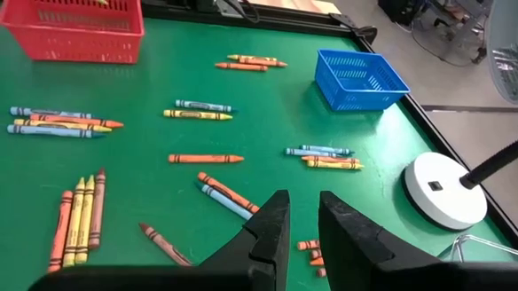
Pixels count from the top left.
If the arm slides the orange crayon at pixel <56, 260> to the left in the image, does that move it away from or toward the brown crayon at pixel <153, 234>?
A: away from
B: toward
A

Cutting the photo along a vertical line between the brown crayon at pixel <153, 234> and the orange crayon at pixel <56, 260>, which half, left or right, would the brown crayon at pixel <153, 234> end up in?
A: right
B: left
A

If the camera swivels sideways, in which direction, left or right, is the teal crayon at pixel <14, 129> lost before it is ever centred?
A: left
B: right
B

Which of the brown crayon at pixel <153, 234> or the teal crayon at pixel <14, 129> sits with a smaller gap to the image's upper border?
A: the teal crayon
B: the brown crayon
A

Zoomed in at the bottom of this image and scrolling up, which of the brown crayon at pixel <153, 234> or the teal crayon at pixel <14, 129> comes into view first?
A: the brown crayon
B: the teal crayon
A

